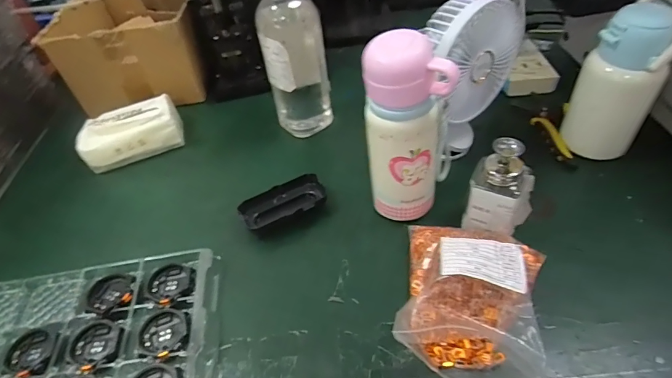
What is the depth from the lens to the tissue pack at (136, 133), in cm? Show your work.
Edge pixels: (77, 152), (180, 117)
Physical span parallel to the image plane ≈ 17.3 cm
Span in the image = √((180 − 77)² + (152 − 117)²) = 109 px
Focal length ≈ 410 px
Depth = focal length × physical span ÷ span in the image = 410 × 17.3 ÷ 109 = 65.1 cm
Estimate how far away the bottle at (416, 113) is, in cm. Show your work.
Edge pixels: (410, 28), (410, 221)
Physical span parallel to the image plane ≈ 20.5 cm
Span in the image = 221 − 28 = 193 px
Depth = focal length × physical span ÷ span in the image = 410 × 20.5 ÷ 193 = 43.5 cm
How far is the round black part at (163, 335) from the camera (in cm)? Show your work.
Edge pixels: (139, 332), (188, 332)
Physical span parallel to the image plane ≈ 5.0 cm
Span in the image = 188 − 139 = 49 px
Depth = focal length × physical span ÷ span in the image = 410 × 5.0 ÷ 49 = 41.8 cm
